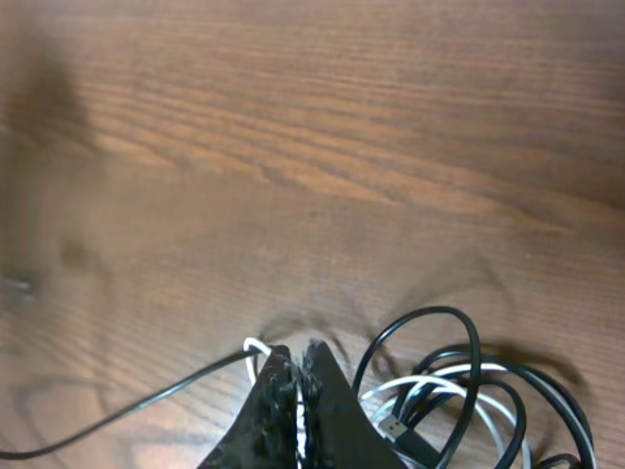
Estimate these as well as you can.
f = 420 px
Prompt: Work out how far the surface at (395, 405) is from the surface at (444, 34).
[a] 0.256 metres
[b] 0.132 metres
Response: a

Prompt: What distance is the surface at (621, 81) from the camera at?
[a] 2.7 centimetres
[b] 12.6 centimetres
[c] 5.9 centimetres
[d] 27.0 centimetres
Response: d

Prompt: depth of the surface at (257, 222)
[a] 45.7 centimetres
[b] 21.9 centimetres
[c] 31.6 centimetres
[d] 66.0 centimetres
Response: c

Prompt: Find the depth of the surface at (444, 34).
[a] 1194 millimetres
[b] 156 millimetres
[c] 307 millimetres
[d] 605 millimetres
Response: c

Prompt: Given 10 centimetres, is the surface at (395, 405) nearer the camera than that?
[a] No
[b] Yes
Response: a

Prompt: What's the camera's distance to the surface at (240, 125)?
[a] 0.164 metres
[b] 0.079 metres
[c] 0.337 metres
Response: c

